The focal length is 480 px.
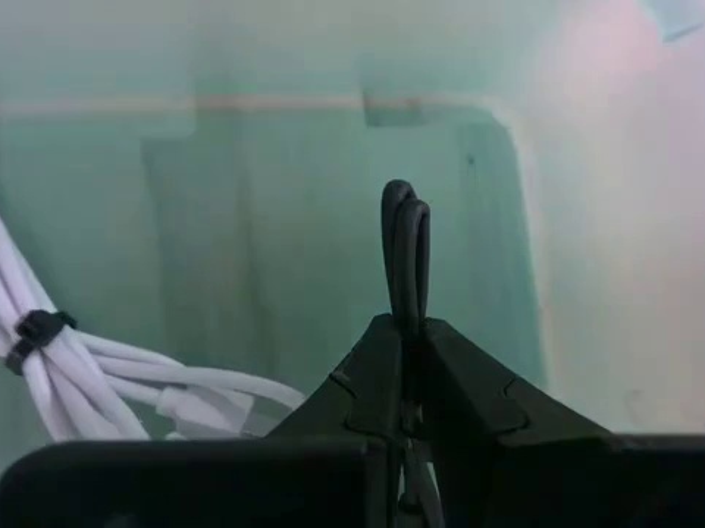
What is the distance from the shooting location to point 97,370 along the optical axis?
0.350 ft

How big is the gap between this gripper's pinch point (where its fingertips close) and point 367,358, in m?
0.028

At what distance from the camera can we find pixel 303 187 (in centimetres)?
12.8

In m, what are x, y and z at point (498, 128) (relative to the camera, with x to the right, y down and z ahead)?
(0.044, -0.041, 0.141)

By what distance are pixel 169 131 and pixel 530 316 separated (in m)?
0.112

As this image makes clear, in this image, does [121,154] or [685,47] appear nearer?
[121,154]

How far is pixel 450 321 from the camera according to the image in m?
0.136

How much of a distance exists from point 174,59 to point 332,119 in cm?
4.3

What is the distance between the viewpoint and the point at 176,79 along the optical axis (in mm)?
123

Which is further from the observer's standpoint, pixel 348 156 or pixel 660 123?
pixel 660 123

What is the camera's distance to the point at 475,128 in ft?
0.458

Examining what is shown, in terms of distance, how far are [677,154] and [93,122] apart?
0.578ft

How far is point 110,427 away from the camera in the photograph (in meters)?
0.106

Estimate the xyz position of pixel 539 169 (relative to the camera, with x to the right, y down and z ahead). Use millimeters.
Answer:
(57, -29, 144)

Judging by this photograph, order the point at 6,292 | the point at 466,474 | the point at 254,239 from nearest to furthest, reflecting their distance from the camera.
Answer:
the point at 466,474 < the point at 6,292 < the point at 254,239

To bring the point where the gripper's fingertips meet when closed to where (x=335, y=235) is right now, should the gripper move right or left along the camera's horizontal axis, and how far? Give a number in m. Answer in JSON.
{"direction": "left", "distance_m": 0.020}

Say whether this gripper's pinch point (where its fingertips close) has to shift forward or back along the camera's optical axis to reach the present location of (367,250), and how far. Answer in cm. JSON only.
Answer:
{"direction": "forward", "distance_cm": 2.2}

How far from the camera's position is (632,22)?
15.3 centimetres

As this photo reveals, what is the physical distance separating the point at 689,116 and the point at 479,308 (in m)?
0.102

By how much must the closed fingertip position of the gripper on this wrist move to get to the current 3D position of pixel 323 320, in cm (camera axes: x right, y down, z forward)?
(-2.3, -0.3, 1.9)

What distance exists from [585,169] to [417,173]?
0.184 ft

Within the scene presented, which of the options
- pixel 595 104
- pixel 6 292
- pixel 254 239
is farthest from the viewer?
pixel 595 104

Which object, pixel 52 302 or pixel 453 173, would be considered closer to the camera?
pixel 52 302

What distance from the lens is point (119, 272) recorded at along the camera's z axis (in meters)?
0.118

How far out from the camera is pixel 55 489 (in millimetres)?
35

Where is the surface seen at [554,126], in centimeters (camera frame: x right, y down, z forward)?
(6.3, -4.3, 14.5)
